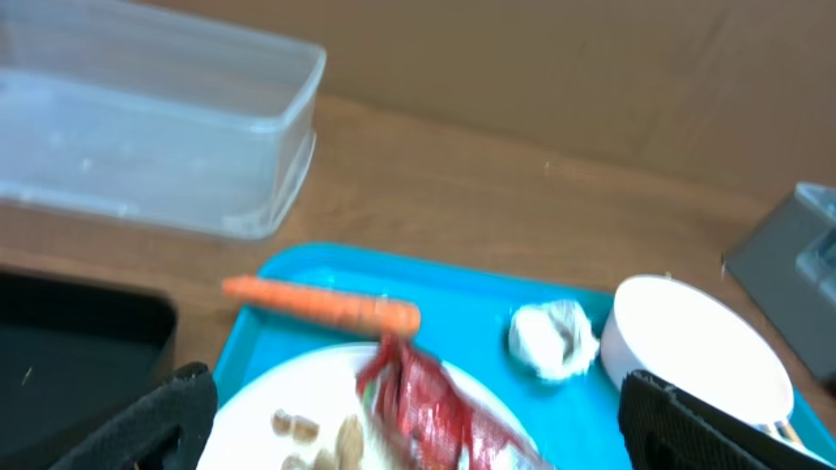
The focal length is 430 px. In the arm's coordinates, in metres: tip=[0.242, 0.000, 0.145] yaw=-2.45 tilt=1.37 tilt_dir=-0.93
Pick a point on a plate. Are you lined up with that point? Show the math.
Plate: at (306, 387)
Going straight down, the gripper lands: below the picture
Error right in the picture ≈ -0.031 m
Error up in the picture ≈ 0.083 m
Picture right, in the arm's axes = (cos(yaw), sin(yaw)) = (cos(-2.45), sin(-2.45)) = (-0.770, -0.638)
Picture up, in the arm's axes = (-sin(yaw), cos(yaw)) = (0.638, -0.770)
Move = error right * picture right + error up * picture up = -0.031 * (-0.770, -0.638) + 0.083 * (0.638, -0.770) = (0.077, -0.044) m
Target = tip + move = (0.242, 0.000) + (0.077, -0.044) = (0.319, -0.044) m
Length of the move = sqrt(0.077^2 + (-0.044)^2) = 0.089 m
Lined up (within 0.02 m)? 0.089 >= 0.02, so no
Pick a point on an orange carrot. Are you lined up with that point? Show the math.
Orange carrot: at (363, 313)
Going straight down, the gripper lands: below the picture
Error right in the picture ≈ -0.006 m
Error up in the picture ≈ 0.128 m
Picture right, in the arm's axes = (cos(yaw), sin(yaw)) = (cos(-2.45), sin(-2.45)) = (-0.770, -0.638)
Picture up, in the arm's axes = (-sin(yaw), cos(yaw)) = (0.638, -0.770)
Move = error right * picture right + error up * picture up = -0.006 * (-0.770, -0.638) + 0.128 * (0.638, -0.770) = (0.086, -0.095) m
Target = tip + move = (0.242, 0.000) + (0.086, -0.095) = (0.328, -0.095) m
Length of the move = sqrt(0.086^2 + (-0.095)^2) = 0.128 m
Lined up (within 0.02 m)? 0.128 >= 0.02, so no
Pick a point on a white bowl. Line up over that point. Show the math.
White bowl: at (674, 334)
Going straight down, the gripper lands: below the picture
Error right in the picture ≈ 0.229 m
Error up in the picture ≈ 0.153 m
Picture right, in the arm's axes = (cos(yaw), sin(yaw)) = (cos(-2.45), sin(-2.45)) = (-0.770, -0.638)
Picture up, in the arm's axes = (-sin(yaw), cos(yaw)) = (0.638, -0.770)
Move = error right * picture right + error up * picture up = 0.229 * (-0.770, -0.638) + 0.153 * (0.638, -0.770) = (-0.079, -0.264) m
Target = tip + move = (0.242, 0.000) + (-0.079, -0.264) = (0.163, -0.264) m
Length of the move = sqrt((-0.079)^2 + (-0.264)^2) = 0.276 m
Lined up to begin with (within 0.02 m)? 0.276 >= 0.02, so no
